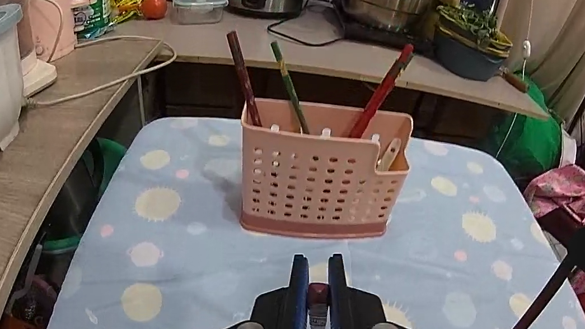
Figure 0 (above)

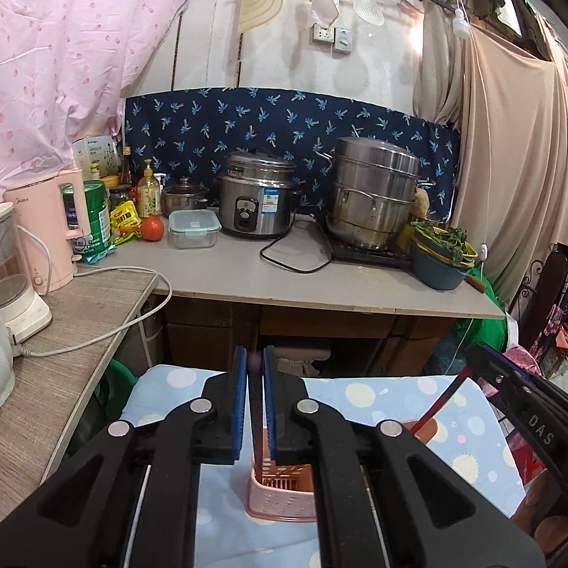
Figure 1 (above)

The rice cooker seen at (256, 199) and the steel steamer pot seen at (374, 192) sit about 34.2 cm from each other.
